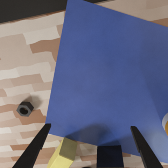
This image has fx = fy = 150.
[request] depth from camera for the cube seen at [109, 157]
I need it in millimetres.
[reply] 307 millimetres.
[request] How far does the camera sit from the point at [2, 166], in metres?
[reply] 0.402 metres.
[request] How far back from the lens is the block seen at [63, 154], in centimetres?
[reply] 29.8 centimetres.
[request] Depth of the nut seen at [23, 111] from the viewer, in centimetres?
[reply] 31.1 centimetres.
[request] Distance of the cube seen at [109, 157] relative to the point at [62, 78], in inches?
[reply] 7.3 inches.
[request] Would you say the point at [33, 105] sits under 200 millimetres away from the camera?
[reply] No.
